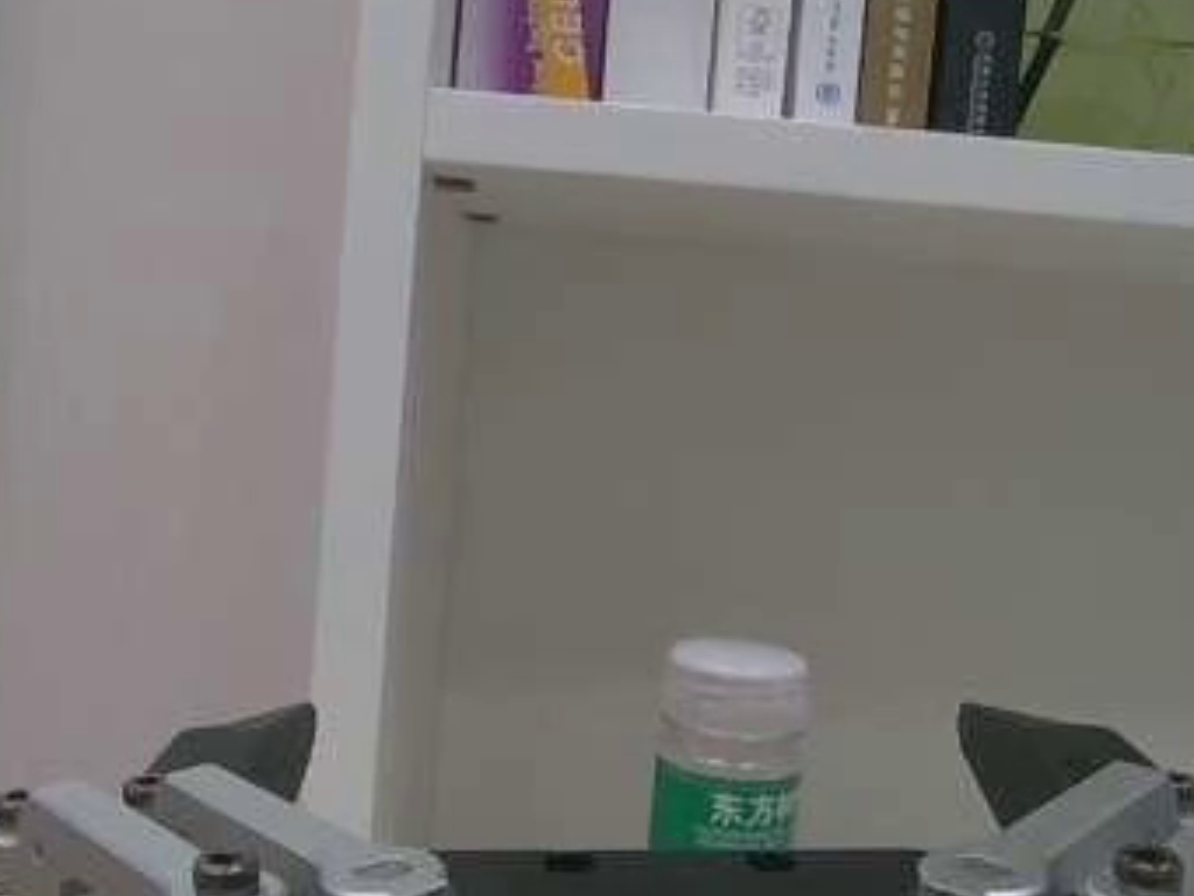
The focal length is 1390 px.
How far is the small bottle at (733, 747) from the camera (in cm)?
36.7
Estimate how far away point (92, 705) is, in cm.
60.2
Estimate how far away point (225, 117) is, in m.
0.582
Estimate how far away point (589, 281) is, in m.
0.575
